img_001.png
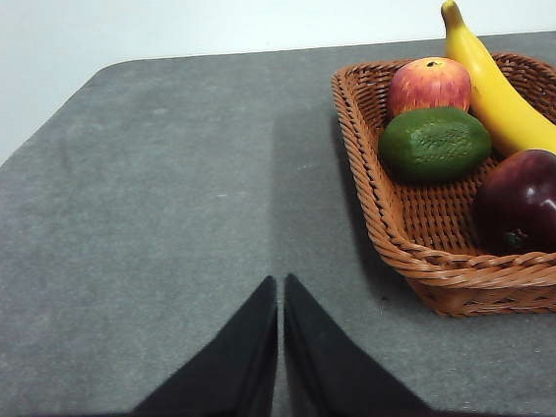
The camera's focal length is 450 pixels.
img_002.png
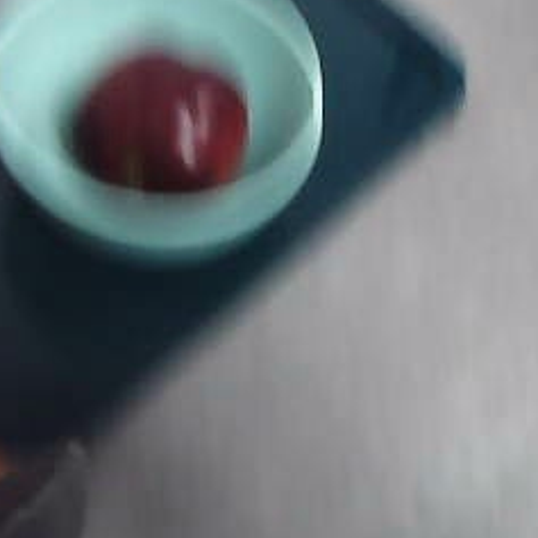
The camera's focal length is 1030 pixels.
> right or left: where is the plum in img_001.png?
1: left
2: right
2
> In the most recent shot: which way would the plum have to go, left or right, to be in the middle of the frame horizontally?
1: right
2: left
1
